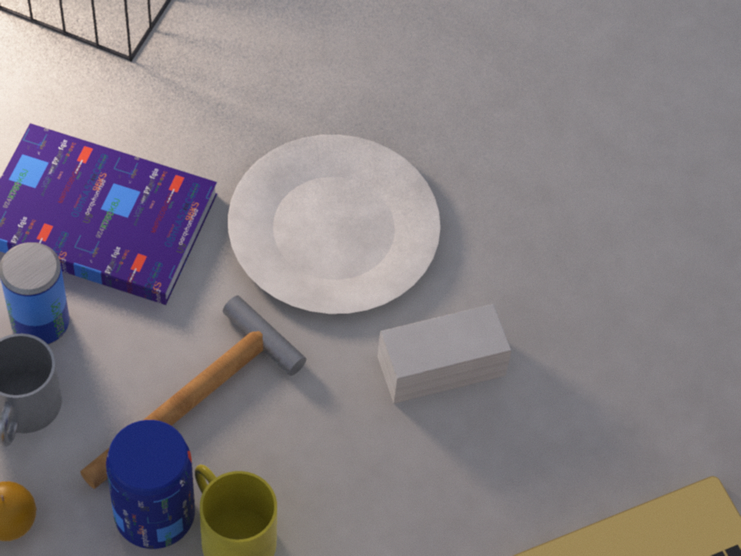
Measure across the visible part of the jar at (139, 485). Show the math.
True size: about 8.5 cm
Opposite edges: (109, 490), (192, 478)
Size in the image = sqrt((192 - 109)^2 + (490 - 478)^2) = 84 px
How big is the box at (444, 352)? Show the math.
True size: about 14.3 cm
Opposite edges: (381, 368), (506, 337)
Size in the image = sqrt((506 - 381)^2 + (368 - 337)^2) = 129 px
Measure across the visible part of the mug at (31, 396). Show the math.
True size: about 10.9 cm
Opposite edges: (31, 335), (31, 432)
Size in the image = 432 - 335 = 97 px
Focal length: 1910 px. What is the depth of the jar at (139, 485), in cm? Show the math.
Depth = focal length * true size / size in the image = 1910 * 8.5 / 84 = 193.3 cm
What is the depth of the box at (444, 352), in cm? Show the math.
Depth = focal length * true size / size in the image = 1910 * 14.3 / 129 = 211.7 cm
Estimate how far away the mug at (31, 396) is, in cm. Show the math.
Depth = focal length * true size / size in the image = 1910 * 10.9 / 97 = 214.6 cm
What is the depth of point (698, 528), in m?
2.064
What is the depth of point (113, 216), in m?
2.214
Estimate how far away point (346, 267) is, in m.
2.220
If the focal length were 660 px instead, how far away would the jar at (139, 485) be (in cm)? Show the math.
Depth = focal length * true size / size in the image = 660 * 8.5 / 84 = 66.8 cm
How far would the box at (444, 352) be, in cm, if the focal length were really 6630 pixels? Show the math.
Depth = focal length * true size / size in the image = 6630 * 14.3 / 129 = 735.0 cm
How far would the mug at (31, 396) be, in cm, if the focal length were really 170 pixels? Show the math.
Depth = focal length * true size / size in the image = 170 * 10.9 / 97 = 19.1 cm
